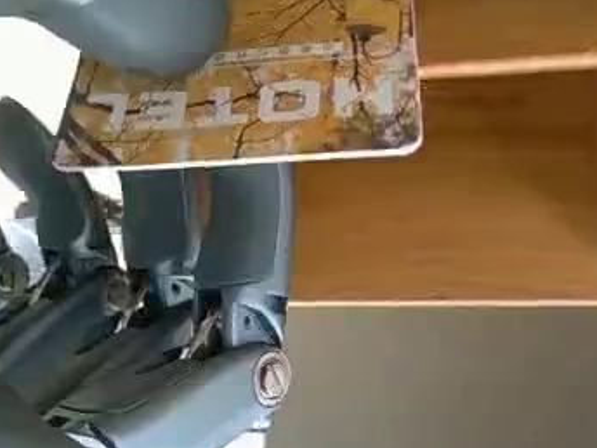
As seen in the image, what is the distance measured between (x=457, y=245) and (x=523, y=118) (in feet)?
0.123

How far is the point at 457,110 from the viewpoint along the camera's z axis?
0.641 ft

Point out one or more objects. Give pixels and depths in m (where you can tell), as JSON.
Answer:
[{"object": "card", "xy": [255, 73]}, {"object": "tray", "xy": [559, 11], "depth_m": 0.147}]

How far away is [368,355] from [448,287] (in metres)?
0.152

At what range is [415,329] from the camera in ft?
1.071

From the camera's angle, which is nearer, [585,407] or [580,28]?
[580,28]

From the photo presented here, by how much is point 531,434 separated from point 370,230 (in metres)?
0.143

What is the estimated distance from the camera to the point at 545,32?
0.146m

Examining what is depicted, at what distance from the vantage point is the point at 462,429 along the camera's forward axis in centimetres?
29.4

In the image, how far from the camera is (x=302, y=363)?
0.331m

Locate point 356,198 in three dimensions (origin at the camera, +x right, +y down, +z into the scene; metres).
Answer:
(0.014, -0.006, 0.189)

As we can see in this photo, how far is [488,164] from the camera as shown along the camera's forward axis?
0.189m

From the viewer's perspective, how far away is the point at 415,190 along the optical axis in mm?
188

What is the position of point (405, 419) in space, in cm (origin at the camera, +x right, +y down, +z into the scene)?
(4.1, 7.7, 30.3)

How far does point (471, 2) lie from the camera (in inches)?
6.01
